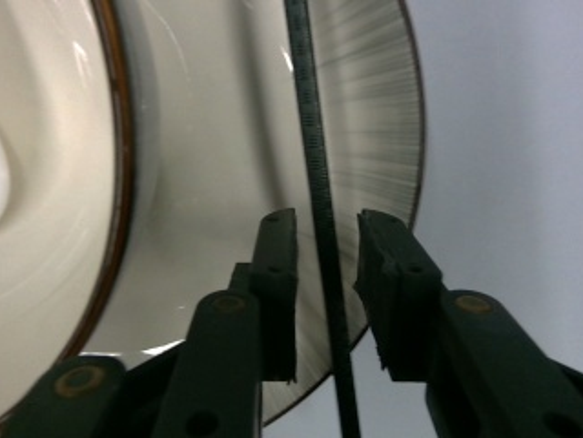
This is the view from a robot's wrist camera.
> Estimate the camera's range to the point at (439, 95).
Roughly 12.7cm
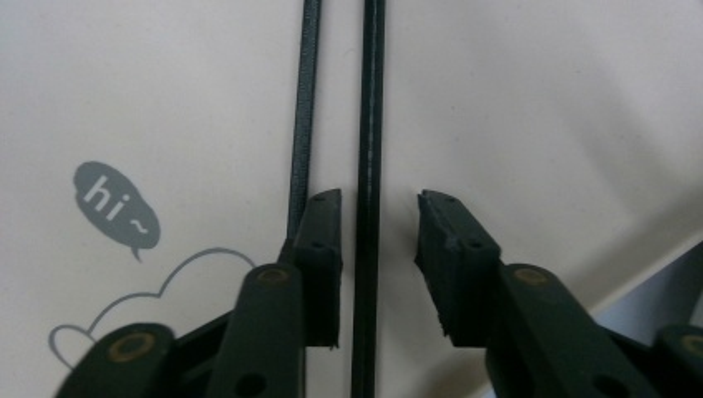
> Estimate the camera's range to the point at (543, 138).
Roughly 10.7cm
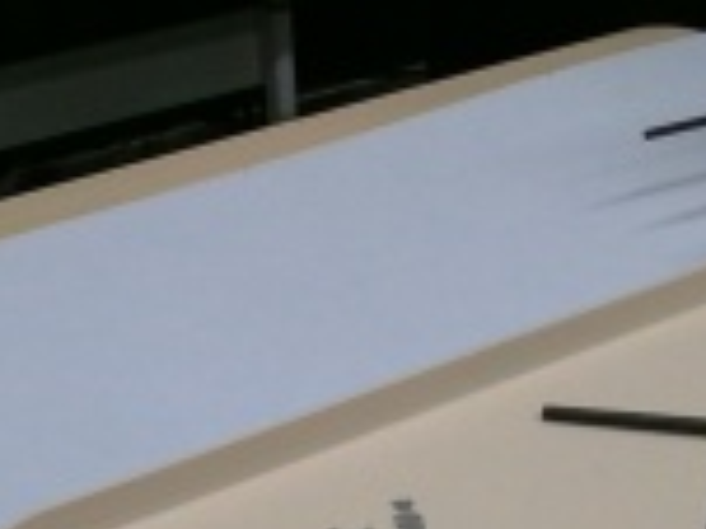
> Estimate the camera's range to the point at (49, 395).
Roughly 34.8cm
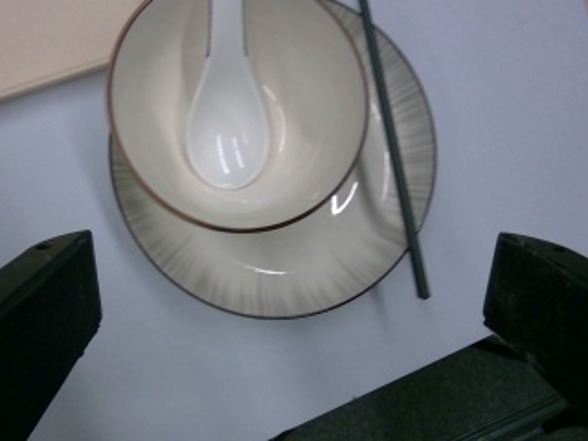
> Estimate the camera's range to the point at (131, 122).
Roughly 17.6cm
